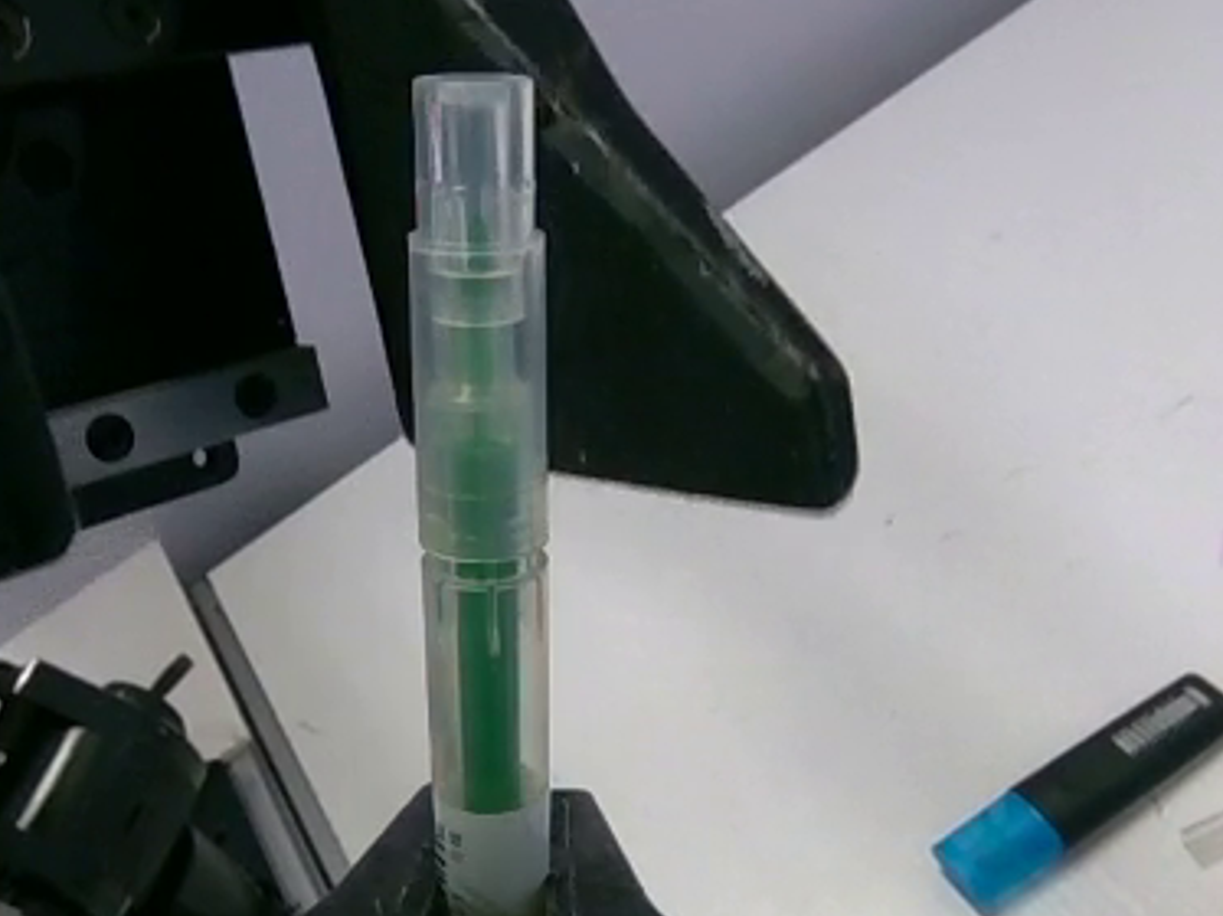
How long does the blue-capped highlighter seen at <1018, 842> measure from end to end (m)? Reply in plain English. Measured end to end, the blue-capped highlighter seen at <1018, 842> is approximately 0.105 m.
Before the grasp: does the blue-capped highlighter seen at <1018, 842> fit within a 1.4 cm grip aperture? no
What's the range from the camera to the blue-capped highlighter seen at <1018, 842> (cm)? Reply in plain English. The estimated depth of the blue-capped highlighter seen at <1018, 842> from the camera is 40.1 cm.
